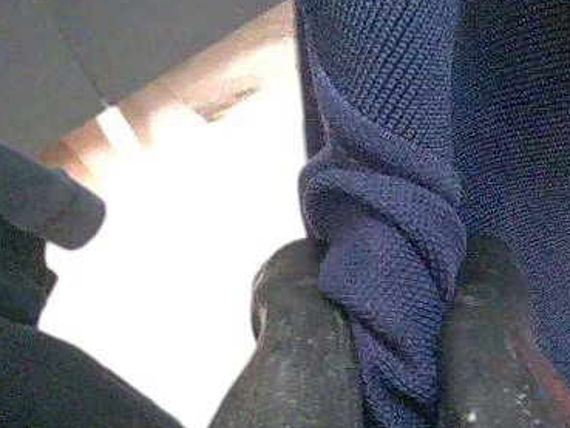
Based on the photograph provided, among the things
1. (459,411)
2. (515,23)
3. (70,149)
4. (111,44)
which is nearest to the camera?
(459,411)

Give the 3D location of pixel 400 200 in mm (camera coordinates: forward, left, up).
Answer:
(69, -13, 2)

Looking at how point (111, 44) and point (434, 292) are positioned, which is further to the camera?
point (111, 44)

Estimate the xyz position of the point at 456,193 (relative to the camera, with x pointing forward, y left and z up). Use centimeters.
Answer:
(7.4, -2.1, 0.2)

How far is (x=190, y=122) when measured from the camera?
3.963 ft

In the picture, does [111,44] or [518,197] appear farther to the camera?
[111,44]

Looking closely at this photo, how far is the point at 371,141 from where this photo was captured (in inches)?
2.83

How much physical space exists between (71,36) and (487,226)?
815mm

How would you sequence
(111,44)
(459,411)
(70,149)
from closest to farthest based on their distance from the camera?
(459,411)
(111,44)
(70,149)

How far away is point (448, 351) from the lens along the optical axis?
6.3 centimetres

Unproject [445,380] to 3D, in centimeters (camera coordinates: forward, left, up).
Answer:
(6.1, -1.7, -1.7)

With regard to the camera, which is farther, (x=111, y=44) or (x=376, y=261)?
(x=111, y=44)

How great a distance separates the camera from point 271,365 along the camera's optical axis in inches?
2.44

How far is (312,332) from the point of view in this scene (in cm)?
6.4

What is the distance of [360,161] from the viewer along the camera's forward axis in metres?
0.073

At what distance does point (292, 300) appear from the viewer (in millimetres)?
69

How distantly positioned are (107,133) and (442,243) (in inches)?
39.64

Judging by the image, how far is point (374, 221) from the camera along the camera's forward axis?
0.070 metres

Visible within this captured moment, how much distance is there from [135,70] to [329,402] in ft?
2.958

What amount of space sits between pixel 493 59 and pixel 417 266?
0.041 meters

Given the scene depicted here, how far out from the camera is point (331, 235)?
7.5cm
